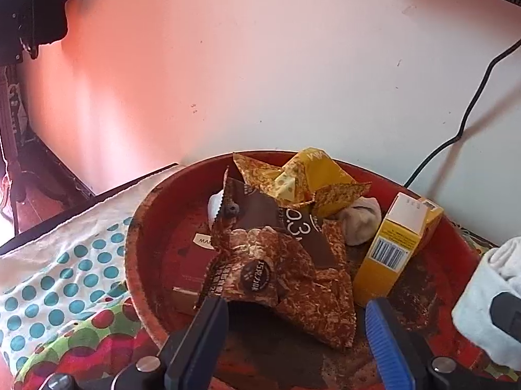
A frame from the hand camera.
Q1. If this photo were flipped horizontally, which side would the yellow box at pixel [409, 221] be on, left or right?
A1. left

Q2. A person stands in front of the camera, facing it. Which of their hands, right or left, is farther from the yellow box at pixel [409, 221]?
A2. right

